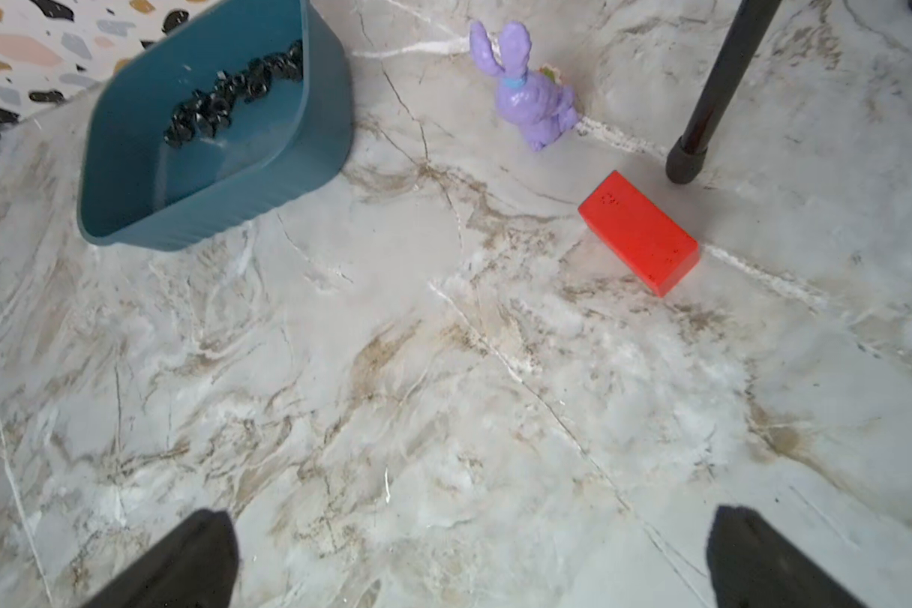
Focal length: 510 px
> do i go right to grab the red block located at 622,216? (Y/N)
Y
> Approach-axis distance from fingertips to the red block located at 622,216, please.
About 17.4cm, forward only.
